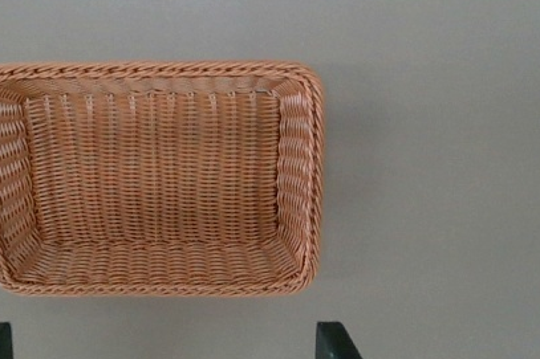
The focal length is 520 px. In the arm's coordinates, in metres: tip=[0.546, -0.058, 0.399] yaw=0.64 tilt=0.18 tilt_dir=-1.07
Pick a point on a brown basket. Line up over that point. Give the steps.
Brown basket: at (133, 179)
Spot straight below the gripper: (196, 101)
Gap right in the image ≈ -0.071 m
Gap up in the image ≈ -0.085 m
Image right, in the arm's axes = (cos(yaw), sin(yaw)) = (cos(0.64), sin(0.64)) = (0.802, 0.597)
Image up, in the arm's axes = (-sin(yaw), cos(yaw)) = (-0.597, 0.802)
Move = gap right × image right + gap up × image up = -0.071 × (0.802, 0.597) + (-0.085) × (-0.597, 0.802) = (-0.006, -0.111) m
New position = tip + move = (0.546, -0.058) + (-0.006, -0.111) = (0.540, -0.169) m
Length of the move = √((-0.006)² + (-0.111)²) = 0.111 m
Lined up before moving (within 0.02 m)? 0.111 ≥ 0.02, so no
